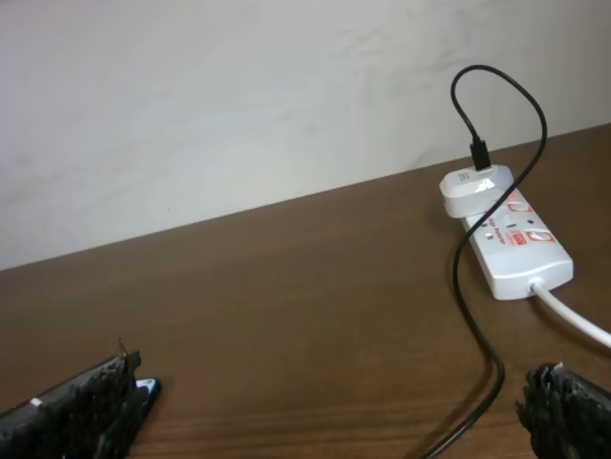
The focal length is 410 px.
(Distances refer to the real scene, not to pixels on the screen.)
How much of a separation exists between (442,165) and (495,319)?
12.72 inches

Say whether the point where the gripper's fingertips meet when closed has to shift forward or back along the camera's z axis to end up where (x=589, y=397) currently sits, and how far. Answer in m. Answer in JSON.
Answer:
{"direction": "back", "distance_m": 0.024}

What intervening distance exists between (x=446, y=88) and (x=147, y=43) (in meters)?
0.405

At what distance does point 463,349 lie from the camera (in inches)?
11.82

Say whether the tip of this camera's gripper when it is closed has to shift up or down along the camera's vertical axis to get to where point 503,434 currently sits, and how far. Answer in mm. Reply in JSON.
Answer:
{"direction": "down", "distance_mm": 88}

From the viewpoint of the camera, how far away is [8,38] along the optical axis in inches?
23.12

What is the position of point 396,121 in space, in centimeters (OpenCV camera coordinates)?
(12.8, -15.1, 57.3)

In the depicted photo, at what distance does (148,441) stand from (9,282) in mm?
550

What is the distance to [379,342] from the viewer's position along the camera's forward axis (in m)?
0.335

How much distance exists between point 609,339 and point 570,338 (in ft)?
0.106

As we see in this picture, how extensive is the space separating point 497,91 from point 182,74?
0.428 metres

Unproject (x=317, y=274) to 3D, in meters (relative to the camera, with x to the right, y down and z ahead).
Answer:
(0.014, 0.049, 0.450)

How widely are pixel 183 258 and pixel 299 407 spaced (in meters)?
0.343

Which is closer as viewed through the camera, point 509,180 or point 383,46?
point 509,180

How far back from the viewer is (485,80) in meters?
0.530

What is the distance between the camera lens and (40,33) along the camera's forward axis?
1.896 feet

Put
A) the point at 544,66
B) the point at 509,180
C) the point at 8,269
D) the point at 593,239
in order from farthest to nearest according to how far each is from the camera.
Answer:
the point at 8,269 → the point at 544,66 → the point at 509,180 → the point at 593,239

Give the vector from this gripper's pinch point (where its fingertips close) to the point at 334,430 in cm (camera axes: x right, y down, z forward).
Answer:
(1.3, 10.2, 18.6)

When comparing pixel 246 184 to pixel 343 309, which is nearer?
pixel 343 309

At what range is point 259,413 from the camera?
1.032 ft

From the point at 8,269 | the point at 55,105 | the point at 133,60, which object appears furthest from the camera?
the point at 8,269

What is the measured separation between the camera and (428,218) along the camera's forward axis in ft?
1.558

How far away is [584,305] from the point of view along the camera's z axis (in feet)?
0.971

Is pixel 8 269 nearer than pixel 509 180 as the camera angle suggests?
No

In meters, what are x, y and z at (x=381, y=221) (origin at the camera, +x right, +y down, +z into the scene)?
(0.094, -0.010, 0.505)

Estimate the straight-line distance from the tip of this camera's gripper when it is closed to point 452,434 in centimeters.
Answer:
19.4

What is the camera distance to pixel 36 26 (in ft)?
1.884
